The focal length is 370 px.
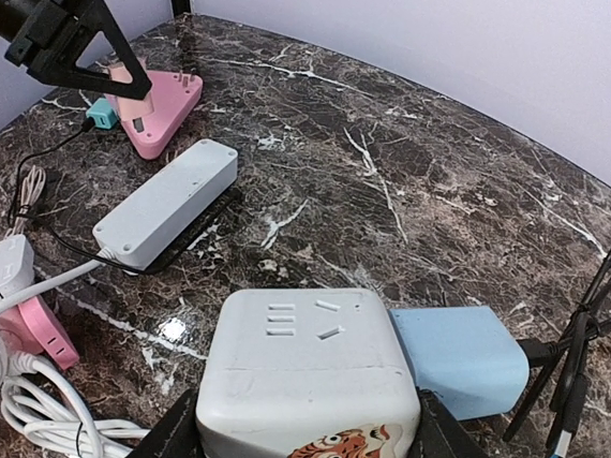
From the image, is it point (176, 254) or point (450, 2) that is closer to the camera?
point (176, 254)

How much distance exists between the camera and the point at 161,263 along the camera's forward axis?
1.040ft

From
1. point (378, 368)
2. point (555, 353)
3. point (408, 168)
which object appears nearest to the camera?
point (378, 368)

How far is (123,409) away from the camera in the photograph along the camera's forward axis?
240mm

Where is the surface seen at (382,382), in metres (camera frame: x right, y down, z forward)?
(0.018, 0.037, 0.082)

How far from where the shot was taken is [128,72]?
0.224 meters

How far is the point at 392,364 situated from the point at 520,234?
0.344 m

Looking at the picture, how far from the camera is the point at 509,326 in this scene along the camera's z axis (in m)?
0.295

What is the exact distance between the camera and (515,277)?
325 millimetres

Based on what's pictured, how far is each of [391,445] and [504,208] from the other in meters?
0.369

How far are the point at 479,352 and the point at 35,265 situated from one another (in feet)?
1.269

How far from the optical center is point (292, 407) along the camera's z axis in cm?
7.7

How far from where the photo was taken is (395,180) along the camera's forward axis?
389mm

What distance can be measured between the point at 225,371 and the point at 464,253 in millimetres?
309

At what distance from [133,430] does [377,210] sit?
0.294 meters

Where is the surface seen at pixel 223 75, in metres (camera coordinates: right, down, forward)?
(-0.120, -0.223, 0.495)

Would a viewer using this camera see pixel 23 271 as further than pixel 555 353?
Yes

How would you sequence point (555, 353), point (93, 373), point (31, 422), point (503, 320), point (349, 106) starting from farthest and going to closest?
point (349, 106) > point (503, 320) > point (93, 373) > point (31, 422) > point (555, 353)

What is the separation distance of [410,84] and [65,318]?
0.530m

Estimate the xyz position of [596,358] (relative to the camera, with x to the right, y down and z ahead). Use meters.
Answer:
(0.292, 0.132, 0.273)

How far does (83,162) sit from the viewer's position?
15.21 inches

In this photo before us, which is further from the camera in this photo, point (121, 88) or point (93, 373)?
point (93, 373)

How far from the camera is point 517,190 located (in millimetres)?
395
